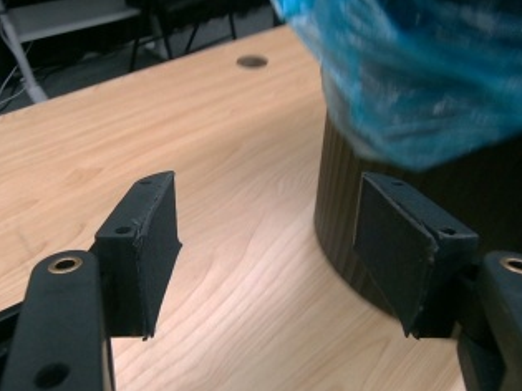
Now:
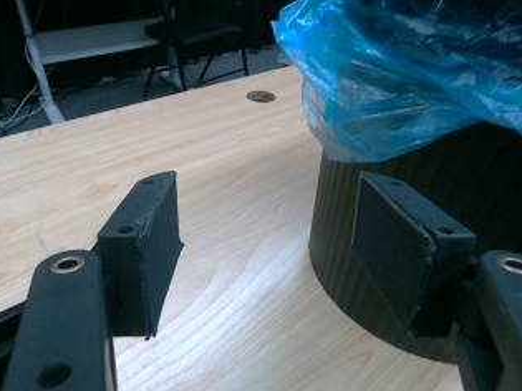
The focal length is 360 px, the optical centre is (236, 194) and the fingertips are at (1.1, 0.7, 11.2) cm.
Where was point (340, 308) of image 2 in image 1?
[353, 289]
